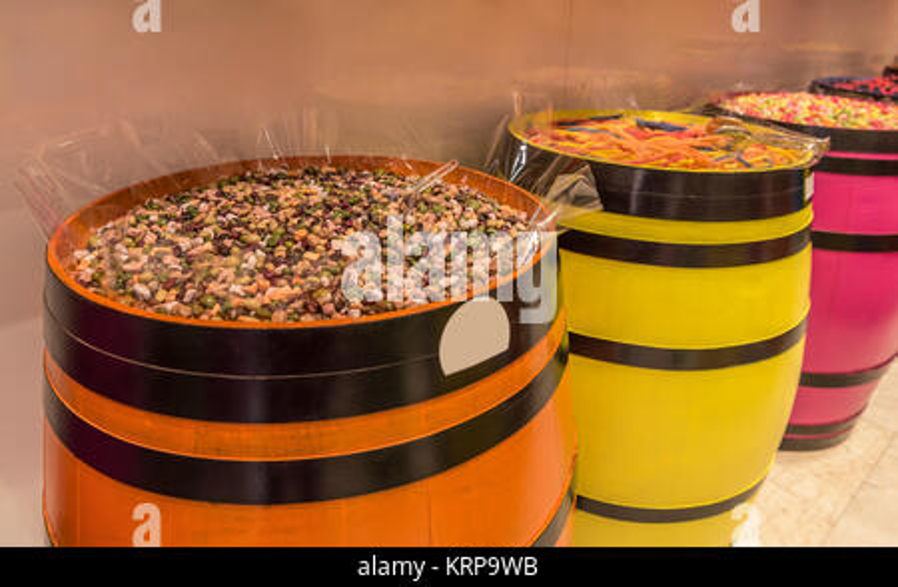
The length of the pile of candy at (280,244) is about 0.57 meters.
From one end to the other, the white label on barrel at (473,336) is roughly 0.09 meters.
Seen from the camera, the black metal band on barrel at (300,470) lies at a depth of 1.08 meters.
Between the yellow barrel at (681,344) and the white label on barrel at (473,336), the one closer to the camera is the white label on barrel.
